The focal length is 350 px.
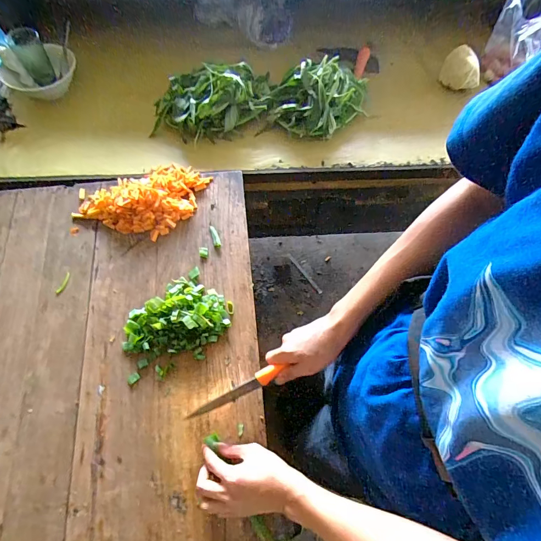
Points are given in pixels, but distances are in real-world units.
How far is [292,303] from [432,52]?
1.03 m

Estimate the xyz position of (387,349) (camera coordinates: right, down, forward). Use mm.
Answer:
(126, 85, 375)

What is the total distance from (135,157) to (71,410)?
486mm

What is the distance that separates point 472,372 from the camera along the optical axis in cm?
24.3

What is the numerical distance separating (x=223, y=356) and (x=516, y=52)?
0.95 m

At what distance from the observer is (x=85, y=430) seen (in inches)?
20.14

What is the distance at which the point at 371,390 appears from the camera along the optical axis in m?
0.38

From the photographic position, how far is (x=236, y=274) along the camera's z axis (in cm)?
60.2

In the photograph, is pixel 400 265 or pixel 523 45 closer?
pixel 400 265

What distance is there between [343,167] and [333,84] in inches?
7.10

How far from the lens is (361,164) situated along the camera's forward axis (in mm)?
738

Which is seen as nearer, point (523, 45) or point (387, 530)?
point (387, 530)

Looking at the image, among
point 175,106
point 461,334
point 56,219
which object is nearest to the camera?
point 461,334

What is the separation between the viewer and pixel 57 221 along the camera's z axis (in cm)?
64.8

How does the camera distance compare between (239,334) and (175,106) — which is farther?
(175,106)

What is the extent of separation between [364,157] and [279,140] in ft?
0.62

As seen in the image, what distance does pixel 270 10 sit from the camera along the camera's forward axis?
86.0cm

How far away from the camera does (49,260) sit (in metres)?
0.62

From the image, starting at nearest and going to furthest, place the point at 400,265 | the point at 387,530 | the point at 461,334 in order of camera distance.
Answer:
the point at 461,334
the point at 387,530
the point at 400,265

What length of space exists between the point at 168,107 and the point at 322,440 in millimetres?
723

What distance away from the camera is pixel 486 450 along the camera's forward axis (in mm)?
229

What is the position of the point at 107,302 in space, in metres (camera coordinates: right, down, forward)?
(-0.277, 0.054, 0.587)

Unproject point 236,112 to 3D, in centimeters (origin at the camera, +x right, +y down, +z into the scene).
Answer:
(-7.1, -33.3, 72.8)
